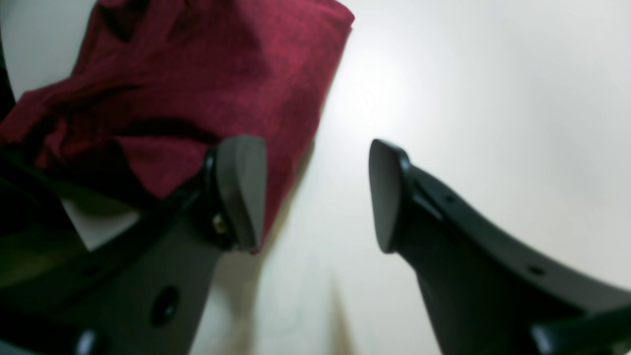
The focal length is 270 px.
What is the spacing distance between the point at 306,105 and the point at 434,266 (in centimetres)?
13.5

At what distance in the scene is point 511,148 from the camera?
0.616ft

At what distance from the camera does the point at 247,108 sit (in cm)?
16.6

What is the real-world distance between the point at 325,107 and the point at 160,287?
16.5 centimetres

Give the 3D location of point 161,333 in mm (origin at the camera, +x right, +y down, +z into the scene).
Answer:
(-36, 36, 63)

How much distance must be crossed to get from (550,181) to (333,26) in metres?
0.185

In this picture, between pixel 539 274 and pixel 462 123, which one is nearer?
pixel 539 274

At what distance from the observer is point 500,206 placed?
178 millimetres

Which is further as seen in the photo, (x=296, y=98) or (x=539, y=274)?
(x=296, y=98)

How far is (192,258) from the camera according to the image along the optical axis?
7.4 centimetres

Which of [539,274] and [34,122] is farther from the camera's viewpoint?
[34,122]

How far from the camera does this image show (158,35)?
0.193 m

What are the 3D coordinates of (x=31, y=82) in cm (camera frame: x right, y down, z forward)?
(-23.6, -7.9, 21.9)

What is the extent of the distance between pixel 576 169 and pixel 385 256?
14.5 cm

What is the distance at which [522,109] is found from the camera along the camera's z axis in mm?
195

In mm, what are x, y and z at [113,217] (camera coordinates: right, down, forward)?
(-133, 26, 176)

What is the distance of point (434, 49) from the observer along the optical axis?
0.692 ft

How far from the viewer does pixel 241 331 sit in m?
0.163

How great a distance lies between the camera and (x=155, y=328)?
60 mm

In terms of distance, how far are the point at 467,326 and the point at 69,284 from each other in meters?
0.082

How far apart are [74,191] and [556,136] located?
33.3cm
